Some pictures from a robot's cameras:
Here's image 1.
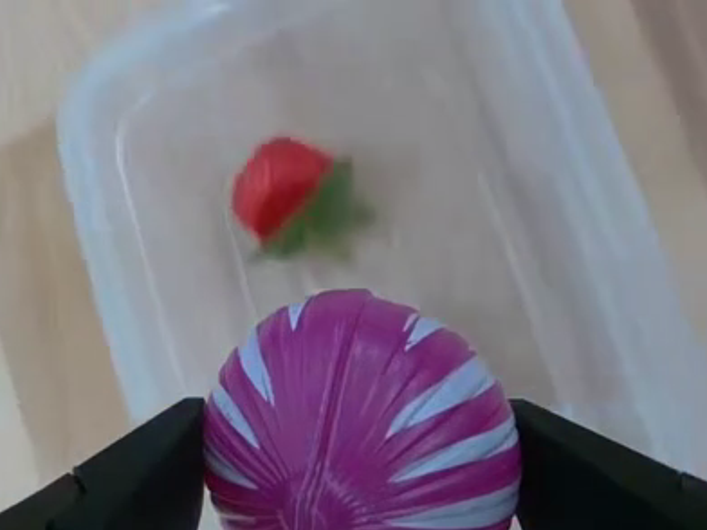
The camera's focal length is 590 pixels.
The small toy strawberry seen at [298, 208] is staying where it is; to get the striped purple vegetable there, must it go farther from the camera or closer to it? farther
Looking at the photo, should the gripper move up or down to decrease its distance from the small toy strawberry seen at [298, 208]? up
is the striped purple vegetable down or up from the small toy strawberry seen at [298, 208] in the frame down
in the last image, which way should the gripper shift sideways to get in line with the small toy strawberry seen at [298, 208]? left
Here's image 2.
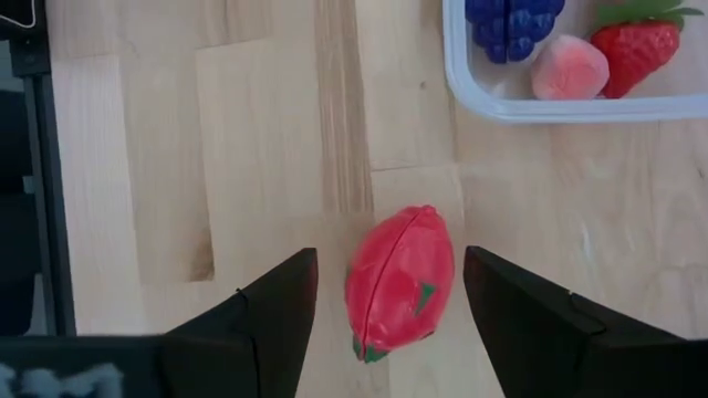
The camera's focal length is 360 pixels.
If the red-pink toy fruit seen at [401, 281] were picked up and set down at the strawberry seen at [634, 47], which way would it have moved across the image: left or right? right
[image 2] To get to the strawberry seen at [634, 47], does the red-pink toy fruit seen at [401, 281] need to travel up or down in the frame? up
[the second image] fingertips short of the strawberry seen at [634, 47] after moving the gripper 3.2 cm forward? yep
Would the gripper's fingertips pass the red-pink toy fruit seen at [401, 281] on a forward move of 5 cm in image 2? yep
